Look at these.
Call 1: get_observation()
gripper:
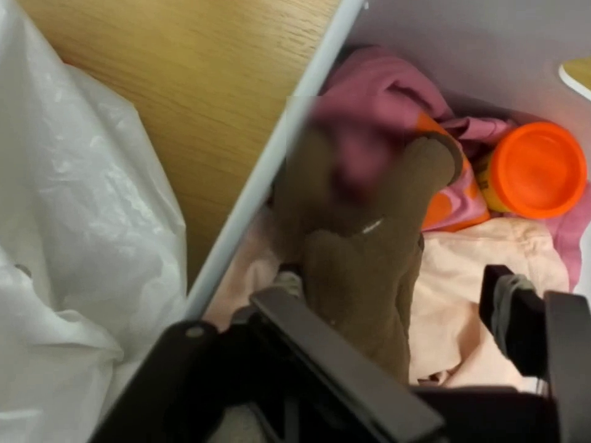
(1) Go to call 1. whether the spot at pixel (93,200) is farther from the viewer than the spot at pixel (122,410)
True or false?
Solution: true
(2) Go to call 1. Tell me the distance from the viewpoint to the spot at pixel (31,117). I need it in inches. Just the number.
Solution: 8.4
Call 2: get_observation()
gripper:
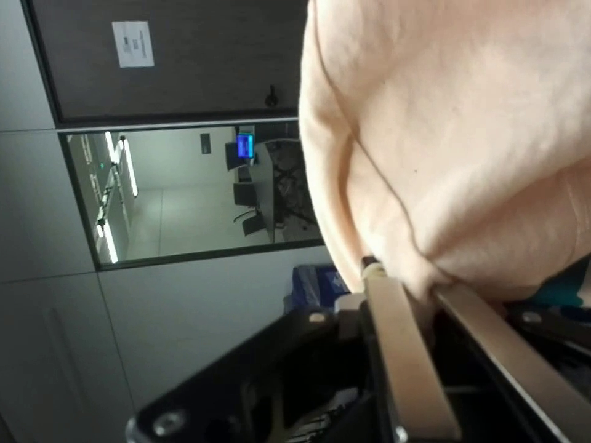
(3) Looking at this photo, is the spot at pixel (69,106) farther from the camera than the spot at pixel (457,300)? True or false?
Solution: true
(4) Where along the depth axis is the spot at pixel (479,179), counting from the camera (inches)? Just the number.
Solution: 4.8
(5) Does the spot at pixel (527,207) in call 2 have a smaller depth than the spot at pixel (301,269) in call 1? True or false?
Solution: true
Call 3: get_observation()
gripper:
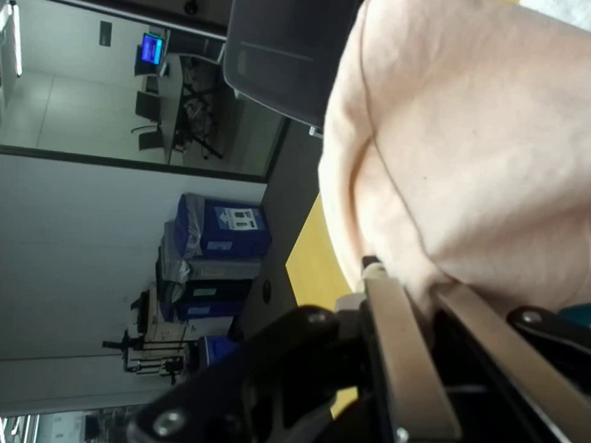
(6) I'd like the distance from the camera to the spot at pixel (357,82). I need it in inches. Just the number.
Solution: 5.5
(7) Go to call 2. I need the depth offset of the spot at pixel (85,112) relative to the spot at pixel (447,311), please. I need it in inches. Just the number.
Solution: 118.6
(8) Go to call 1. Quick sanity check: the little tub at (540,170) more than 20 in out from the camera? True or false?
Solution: false
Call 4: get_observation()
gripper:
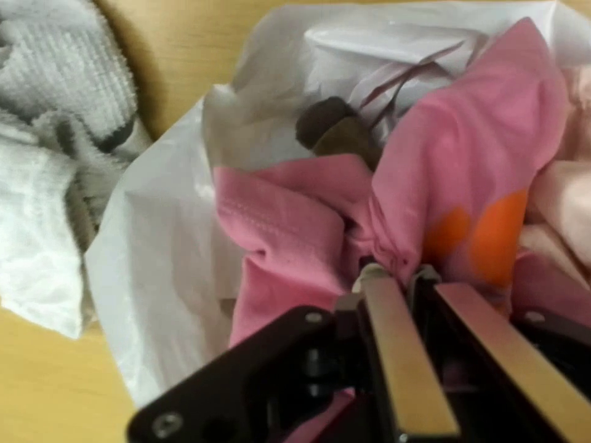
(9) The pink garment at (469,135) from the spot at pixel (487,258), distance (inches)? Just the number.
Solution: 1.5
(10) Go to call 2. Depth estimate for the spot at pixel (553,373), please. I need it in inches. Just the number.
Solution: 3.5
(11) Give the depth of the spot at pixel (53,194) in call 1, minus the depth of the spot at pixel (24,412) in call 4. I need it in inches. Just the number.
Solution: -8.1
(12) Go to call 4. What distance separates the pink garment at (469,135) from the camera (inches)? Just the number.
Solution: 5.6
